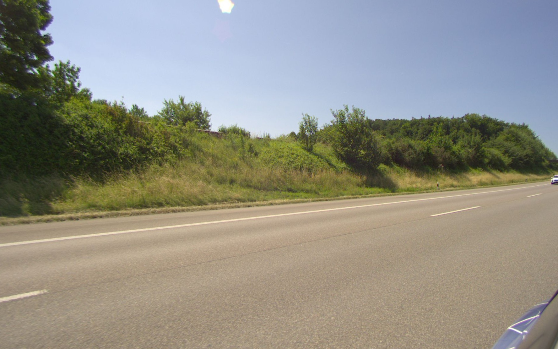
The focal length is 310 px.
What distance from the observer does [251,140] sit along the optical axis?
25.6 m

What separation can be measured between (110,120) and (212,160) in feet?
21.4

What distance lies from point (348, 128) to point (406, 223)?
23550mm

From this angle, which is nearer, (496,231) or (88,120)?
(496,231)

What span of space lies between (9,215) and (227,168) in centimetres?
1188

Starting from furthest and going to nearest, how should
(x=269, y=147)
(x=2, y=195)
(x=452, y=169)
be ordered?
(x=452, y=169), (x=269, y=147), (x=2, y=195)

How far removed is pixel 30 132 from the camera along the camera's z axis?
46.1ft

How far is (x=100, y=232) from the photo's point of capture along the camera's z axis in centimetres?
796

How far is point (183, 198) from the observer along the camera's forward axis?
1556 centimetres

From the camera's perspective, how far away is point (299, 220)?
10.5 meters

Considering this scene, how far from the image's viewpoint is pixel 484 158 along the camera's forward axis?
65384mm

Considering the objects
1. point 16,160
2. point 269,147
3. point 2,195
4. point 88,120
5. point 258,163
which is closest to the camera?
point 2,195

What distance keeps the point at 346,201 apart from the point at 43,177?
50.3ft

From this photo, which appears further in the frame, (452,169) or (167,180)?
(452,169)

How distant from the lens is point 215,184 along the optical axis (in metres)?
18.6

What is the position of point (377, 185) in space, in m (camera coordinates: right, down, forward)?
(9.48, 1.05, 30.37)

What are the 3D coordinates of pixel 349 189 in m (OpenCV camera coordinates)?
(5.75, 1.17, 25.66)

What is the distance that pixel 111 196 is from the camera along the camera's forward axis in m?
13.4

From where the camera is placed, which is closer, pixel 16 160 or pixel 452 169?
pixel 16 160

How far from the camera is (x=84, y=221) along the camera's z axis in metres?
9.88

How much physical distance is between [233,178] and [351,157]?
15.5 m

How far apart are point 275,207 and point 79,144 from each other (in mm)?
10347

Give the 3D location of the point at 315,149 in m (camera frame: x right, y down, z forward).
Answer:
(3.65, -2.42, 31.51)
